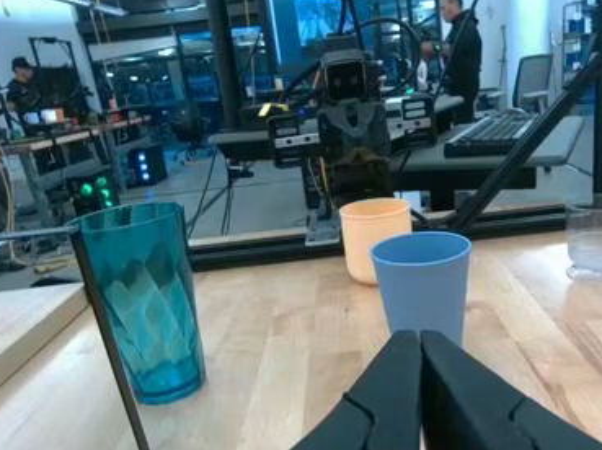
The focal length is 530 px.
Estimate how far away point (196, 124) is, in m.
5.240
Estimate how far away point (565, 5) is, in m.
4.770
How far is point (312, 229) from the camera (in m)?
0.820
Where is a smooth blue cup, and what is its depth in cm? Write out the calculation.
Pixel: (438, 300)
Opposite edges: (379, 281), (465, 289)
Span in the image = √((465 - 379)² + (289 - 281)²) = 86 px
Real span ≈ 6.8 cm
Depth = focal length × real span / span in the image = 530 × 6.8 / 86 = 41.9 cm
